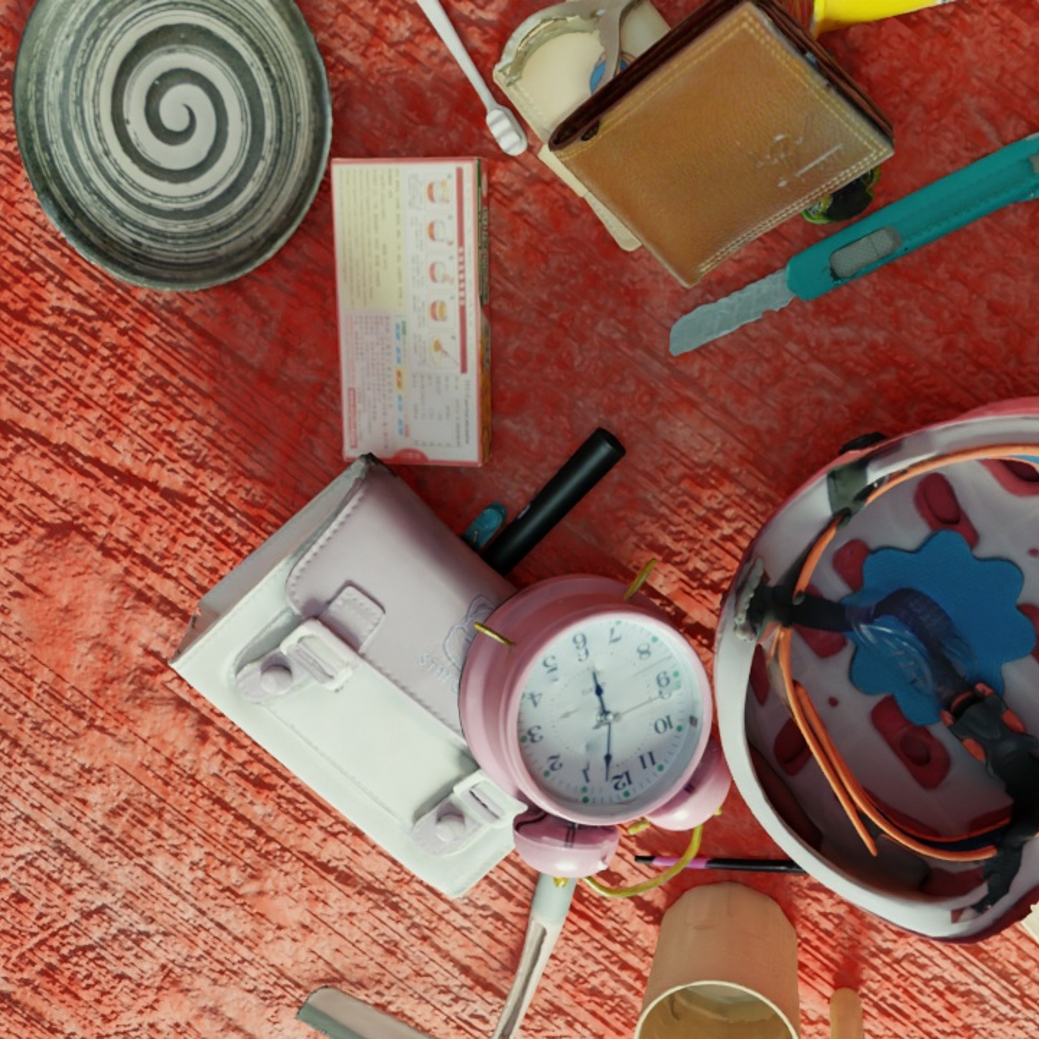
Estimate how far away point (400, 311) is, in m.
0.671
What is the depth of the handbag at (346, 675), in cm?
68.0
